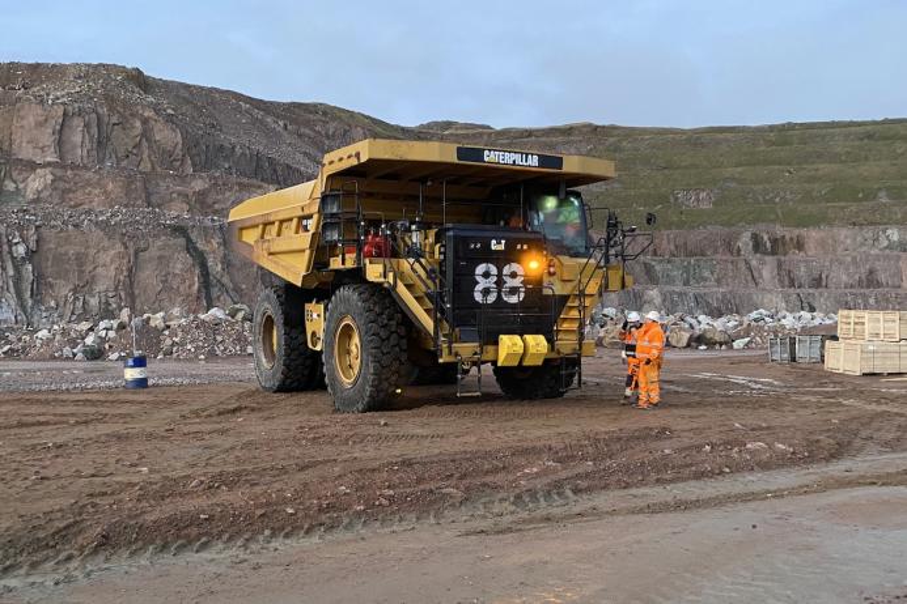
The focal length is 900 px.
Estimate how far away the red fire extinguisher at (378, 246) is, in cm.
958.6
